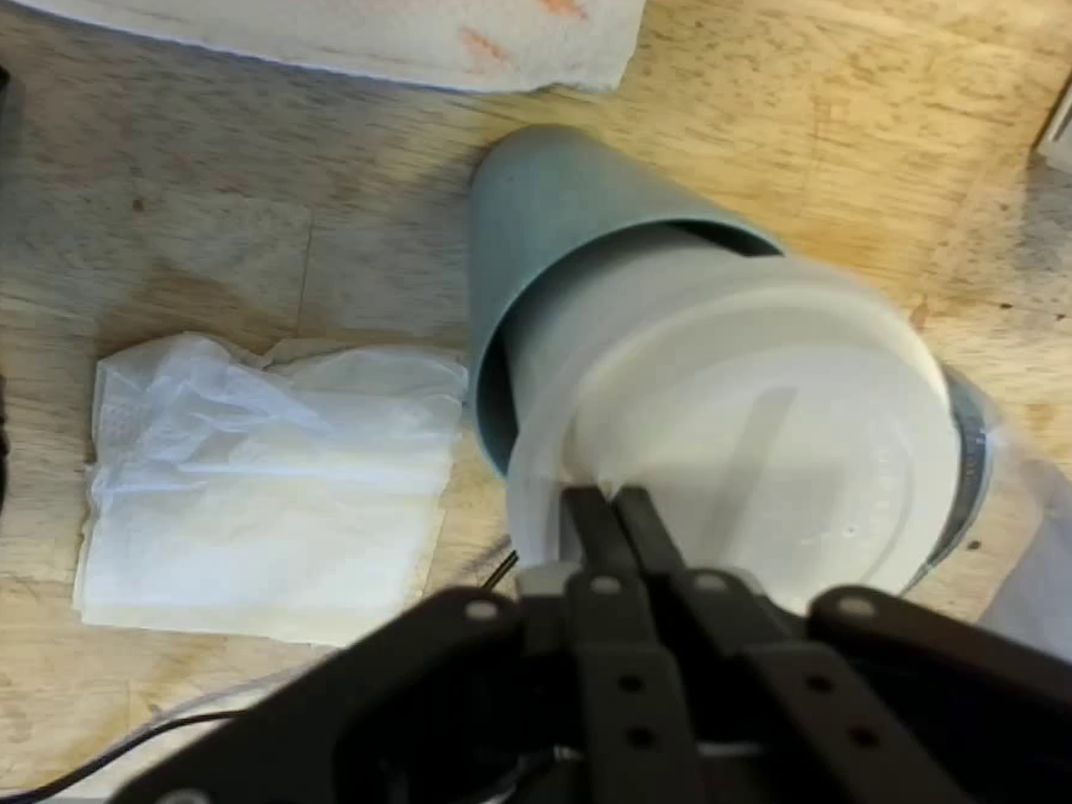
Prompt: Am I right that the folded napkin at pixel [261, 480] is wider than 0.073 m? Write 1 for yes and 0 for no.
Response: 1

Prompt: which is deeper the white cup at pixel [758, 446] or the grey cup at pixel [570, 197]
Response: The grey cup.

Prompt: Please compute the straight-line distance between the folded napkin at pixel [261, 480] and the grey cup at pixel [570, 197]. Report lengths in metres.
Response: Roughly 0.201 m.

